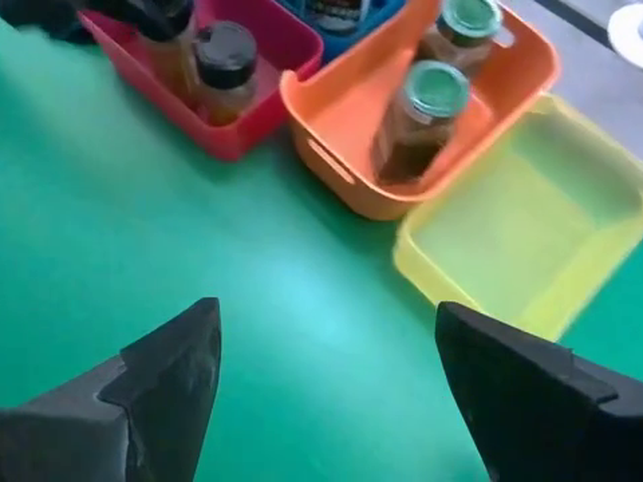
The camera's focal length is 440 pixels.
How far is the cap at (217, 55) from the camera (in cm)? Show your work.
Physical span ≈ 4.2 cm
Edge pixels: (194, 55), (256, 55)
Span in pixels = 256 − 194 = 62 px
Depth = focal length × physical span / span in pixels = 440 × 4.2 / 62 = 29.8 cm
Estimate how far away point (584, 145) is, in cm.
35.9
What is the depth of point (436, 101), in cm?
28.8
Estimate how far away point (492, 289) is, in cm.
35.8
